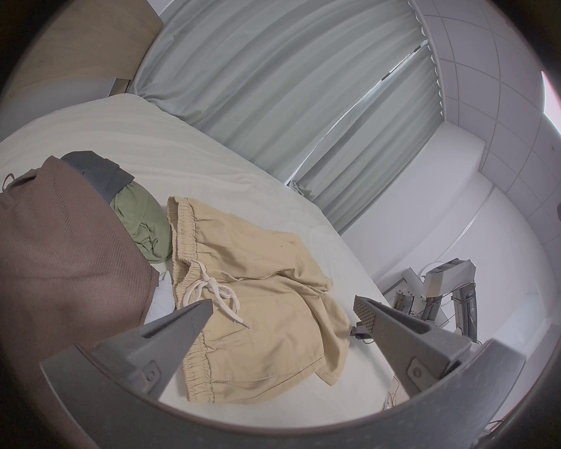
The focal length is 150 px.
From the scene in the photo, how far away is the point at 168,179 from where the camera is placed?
31.0 cm

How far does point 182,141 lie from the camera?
1.711 feet

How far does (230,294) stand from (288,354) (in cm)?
14.4

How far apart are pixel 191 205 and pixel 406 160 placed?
8.440ft

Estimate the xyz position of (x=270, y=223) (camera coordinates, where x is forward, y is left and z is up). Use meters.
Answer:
(0.540, 0.034, 0.006)

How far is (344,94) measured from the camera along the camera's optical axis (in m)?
0.931

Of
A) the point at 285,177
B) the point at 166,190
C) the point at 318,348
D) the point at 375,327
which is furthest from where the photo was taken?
the point at 285,177

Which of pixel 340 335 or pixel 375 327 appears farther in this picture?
pixel 340 335

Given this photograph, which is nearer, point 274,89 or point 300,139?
point 274,89

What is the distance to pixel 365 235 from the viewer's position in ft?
6.882

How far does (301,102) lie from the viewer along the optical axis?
914mm

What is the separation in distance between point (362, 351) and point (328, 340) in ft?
0.630

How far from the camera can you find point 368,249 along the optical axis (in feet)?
6.811

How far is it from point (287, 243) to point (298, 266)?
0.227 feet

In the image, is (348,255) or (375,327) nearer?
(375,327)

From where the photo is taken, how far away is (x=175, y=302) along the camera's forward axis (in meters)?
0.156

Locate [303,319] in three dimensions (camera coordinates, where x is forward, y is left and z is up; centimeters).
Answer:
(29.1, -5.0, -20.2)

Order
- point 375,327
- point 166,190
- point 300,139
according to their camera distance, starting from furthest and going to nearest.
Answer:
point 300,139 > point 166,190 > point 375,327

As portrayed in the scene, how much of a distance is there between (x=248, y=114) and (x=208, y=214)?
97.8cm

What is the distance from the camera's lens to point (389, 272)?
1.922m

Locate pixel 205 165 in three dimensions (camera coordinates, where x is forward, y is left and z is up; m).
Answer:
(0.512, 0.280, 0.224)

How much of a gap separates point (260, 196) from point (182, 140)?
0.426 meters

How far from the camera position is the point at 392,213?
190.2cm
